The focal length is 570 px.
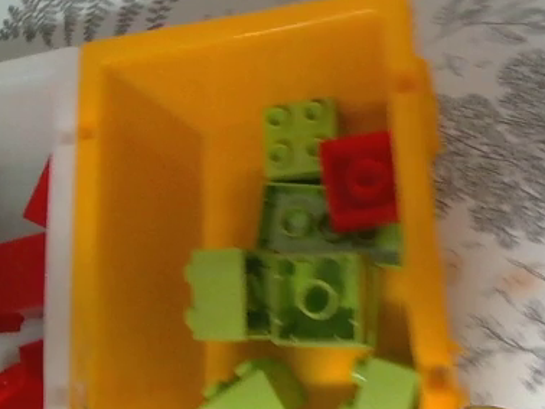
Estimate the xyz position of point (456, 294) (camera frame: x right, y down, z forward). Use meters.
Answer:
(0.076, 0.037, 0.224)

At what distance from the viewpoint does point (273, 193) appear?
9.52 inches

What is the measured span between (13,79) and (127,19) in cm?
10.5

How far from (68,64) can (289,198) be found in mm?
97

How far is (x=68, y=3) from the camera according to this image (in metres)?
0.328

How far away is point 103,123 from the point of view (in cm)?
20.6

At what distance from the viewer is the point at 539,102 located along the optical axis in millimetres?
228

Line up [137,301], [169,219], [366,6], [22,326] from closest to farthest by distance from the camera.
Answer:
[366,6] < [137,301] < [169,219] < [22,326]

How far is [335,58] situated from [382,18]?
0.030m

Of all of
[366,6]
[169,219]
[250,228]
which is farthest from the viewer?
[250,228]

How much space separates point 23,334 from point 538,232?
0.809 ft

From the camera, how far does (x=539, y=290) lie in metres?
0.213

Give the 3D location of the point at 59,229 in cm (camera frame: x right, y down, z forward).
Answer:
(-7.2, 0.9, 20.1)

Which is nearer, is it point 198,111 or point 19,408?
point 19,408

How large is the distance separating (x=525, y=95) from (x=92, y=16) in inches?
9.06

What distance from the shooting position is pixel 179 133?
0.251 meters

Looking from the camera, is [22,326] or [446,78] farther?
[22,326]

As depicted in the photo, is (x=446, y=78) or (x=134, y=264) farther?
(x=446, y=78)

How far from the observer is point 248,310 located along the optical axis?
20.0cm

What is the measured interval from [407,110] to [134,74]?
103 mm

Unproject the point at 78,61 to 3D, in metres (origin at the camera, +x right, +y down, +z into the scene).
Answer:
(-0.070, -0.052, 0.213)

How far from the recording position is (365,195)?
0.685ft

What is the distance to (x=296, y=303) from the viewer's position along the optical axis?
200mm
